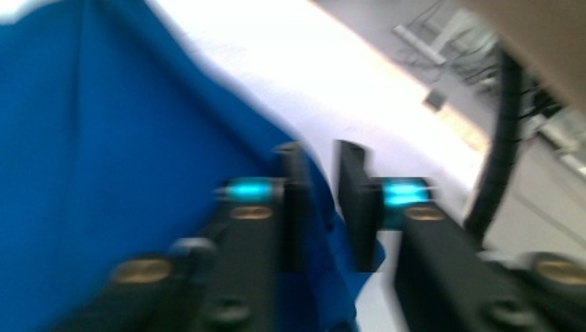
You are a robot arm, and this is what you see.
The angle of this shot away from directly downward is 45 degrees.
